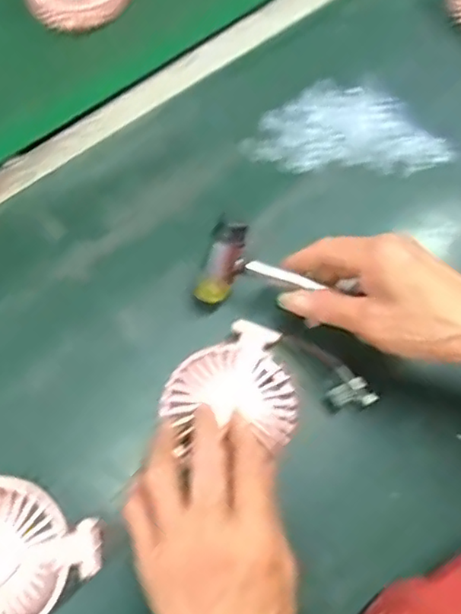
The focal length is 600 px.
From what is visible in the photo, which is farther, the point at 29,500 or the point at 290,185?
the point at 290,185

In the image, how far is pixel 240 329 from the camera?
42.2 cm

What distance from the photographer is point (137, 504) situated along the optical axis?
333mm

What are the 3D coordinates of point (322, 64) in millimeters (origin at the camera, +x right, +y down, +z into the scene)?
(78, -214, 547)

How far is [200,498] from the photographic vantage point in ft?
1.06

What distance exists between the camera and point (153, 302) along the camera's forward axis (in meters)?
0.43

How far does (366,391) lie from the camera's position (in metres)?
0.41

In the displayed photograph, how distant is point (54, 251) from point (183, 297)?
0.330 ft

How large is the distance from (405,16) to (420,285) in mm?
319

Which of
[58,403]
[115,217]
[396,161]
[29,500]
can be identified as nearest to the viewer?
[29,500]

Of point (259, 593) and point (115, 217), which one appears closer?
point (259, 593)

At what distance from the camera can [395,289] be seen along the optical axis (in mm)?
356

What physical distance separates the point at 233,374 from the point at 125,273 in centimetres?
11.4

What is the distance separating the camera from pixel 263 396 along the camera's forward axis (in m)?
0.39

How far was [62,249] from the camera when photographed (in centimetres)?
42.7

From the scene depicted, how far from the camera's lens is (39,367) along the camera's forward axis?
0.41 m

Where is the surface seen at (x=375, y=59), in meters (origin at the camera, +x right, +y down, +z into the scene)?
(0.127, -0.222, 0.563)

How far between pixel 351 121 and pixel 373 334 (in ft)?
0.70

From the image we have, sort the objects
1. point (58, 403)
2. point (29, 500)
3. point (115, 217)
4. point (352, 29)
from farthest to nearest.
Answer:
point (352, 29)
point (115, 217)
point (58, 403)
point (29, 500)

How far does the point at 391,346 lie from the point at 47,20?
0.41 m

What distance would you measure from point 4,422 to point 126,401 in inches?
3.37

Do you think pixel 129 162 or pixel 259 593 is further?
pixel 129 162

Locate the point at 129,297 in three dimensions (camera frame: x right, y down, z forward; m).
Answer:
(-0.074, -0.007, 0.428)
